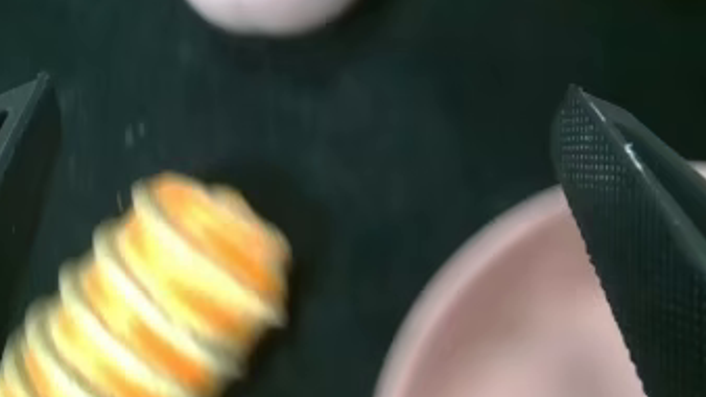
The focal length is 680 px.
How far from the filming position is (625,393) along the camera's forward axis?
0.238m

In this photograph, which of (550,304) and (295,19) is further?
(550,304)

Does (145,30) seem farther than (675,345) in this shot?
Yes

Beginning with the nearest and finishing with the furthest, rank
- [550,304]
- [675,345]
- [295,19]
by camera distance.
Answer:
1. [675,345]
2. [295,19]
3. [550,304]

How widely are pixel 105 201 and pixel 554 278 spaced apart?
155 millimetres

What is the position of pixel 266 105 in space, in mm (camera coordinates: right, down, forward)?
(-31, -33, 240)

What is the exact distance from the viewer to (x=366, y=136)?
0.240 m

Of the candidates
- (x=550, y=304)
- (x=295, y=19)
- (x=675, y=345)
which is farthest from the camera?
(x=550, y=304)

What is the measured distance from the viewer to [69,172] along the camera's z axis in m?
0.241

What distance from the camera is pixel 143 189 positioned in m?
0.241

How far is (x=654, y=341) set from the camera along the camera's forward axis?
0.340 ft

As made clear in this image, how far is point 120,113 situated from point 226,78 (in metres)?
0.042

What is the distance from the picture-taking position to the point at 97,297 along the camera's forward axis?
213mm

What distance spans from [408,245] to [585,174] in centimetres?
12.3

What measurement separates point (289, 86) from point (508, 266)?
0.099m

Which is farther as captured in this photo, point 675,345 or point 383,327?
point 383,327

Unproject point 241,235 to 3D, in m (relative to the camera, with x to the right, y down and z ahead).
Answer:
(-0.036, 0.012, 0.217)

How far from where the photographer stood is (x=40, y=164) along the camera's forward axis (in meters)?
0.112

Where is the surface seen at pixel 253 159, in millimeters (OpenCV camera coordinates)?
(-36, -14, 241)

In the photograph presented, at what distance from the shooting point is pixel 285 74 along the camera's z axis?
240 millimetres

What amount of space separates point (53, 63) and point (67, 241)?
0.067 metres

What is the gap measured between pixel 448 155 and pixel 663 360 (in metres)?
0.144

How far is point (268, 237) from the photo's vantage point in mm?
222
